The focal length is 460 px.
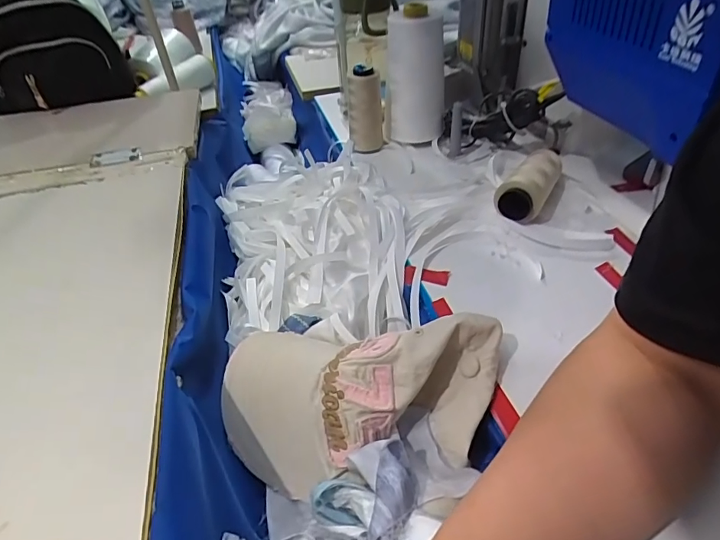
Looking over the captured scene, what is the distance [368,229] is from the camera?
51.1cm

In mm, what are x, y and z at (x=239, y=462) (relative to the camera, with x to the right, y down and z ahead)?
(-95, 153, 367)

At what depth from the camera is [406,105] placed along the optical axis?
64.5cm

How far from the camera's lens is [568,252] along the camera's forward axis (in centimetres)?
46.7

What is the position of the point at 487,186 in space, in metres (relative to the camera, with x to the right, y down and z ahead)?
(0.154, -0.102, 0.561)

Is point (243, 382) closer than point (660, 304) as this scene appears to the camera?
No

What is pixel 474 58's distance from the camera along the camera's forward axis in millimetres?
692

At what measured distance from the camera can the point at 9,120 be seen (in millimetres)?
744

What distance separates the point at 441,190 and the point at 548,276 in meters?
0.18

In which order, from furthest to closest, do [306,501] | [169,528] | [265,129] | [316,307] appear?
[265,129], [316,307], [306,501], [169,528]

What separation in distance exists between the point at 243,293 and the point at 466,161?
0.35m

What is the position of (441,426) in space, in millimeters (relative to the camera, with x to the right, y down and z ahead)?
(59, 114, 338)

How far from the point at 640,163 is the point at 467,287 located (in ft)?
1.05

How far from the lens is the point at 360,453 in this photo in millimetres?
325

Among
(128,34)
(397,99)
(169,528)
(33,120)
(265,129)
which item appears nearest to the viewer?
(169,528)

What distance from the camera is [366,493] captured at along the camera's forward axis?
12.19 inches

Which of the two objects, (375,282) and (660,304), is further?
(375,282)

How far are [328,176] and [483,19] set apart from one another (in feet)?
1.06

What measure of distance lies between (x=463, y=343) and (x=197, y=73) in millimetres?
827

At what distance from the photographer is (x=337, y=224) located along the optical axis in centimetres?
50.0

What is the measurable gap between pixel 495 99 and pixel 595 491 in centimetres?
58.2

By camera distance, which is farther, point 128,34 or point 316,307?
point 128,34

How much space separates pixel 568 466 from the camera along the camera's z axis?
0.24 m
